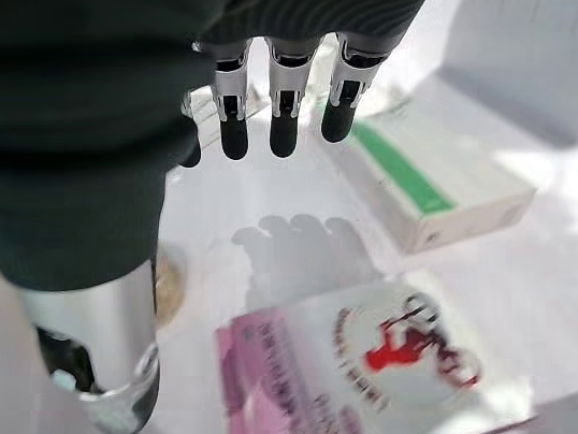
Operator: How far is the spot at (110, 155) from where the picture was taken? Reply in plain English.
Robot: The z-distance from the camera to the spot at (110, 155) is 1.9 in.
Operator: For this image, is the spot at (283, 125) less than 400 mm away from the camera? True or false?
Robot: true
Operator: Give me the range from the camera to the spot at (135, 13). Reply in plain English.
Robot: Measured from the camera, the spot at (135, 13) is 1.7 in away.
